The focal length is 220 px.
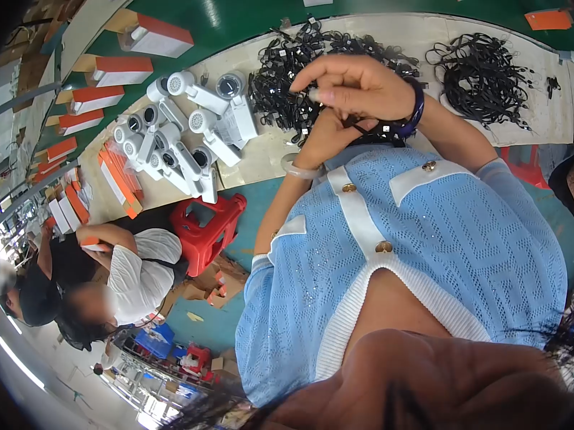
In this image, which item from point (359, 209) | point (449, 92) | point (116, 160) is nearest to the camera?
point (359, 209)

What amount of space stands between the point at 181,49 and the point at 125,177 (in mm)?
431

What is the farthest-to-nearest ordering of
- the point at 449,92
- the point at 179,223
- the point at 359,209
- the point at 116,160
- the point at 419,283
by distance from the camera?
the point at 179,223 > the point at 116,160 > the point at 449,92 > the point at 359,209 > the point at 419,283

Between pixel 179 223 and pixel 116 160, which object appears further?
pixel 179 223

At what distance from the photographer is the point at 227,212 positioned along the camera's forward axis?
125.6 centimetres

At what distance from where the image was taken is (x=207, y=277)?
179.8 cm

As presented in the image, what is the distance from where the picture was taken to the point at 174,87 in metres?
0.41

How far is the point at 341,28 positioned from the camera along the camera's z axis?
32.9cm

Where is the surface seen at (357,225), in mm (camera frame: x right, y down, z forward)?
(72, 11, 220)

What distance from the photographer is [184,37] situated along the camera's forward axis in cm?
35.7

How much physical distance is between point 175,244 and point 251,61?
890 mm

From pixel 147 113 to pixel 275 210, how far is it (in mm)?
444

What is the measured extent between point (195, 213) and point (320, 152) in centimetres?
142.1

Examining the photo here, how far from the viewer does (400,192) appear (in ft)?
0.67

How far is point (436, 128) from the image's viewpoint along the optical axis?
0.675 feet

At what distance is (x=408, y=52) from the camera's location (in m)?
0.33

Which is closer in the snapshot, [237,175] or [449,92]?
[449,92]

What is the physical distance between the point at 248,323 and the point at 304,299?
0.08 m

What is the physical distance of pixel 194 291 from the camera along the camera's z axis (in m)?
1.95

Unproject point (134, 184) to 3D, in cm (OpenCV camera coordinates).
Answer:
(-50.6, -9.5, 59.9)

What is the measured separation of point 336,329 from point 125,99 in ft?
2.63

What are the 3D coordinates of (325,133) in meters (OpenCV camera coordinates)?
(0.055, -0.120, 0.307)

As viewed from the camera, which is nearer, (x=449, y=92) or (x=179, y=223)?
(x=449, y=92)
